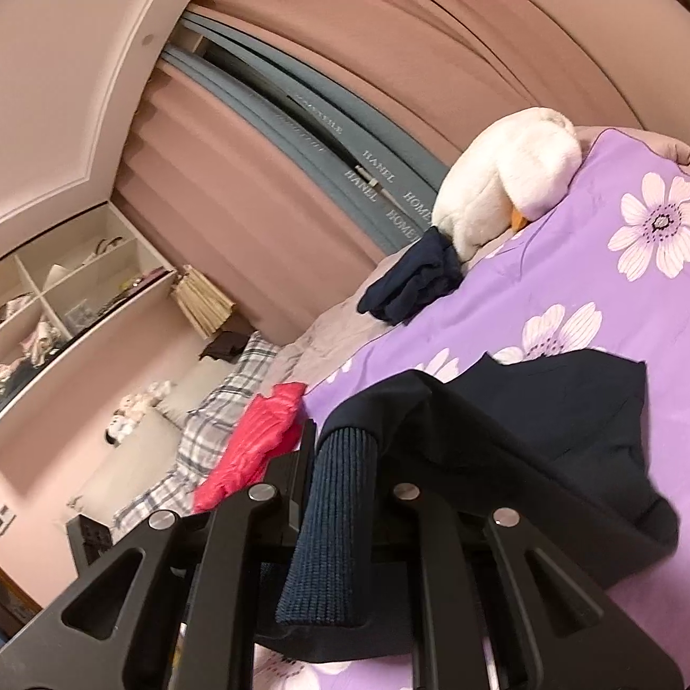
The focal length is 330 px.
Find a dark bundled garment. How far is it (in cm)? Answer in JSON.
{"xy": [425, 274], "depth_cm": 70.9}
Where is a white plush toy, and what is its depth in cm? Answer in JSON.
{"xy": [519, 164], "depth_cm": 53.0}
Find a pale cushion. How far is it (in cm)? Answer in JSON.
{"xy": [207, 374], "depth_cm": 170.6}
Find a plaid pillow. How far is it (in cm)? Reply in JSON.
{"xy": [210, 425], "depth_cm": 126.8}
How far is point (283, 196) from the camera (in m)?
1.478
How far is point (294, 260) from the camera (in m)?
1.693
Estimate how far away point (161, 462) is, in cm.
126.7
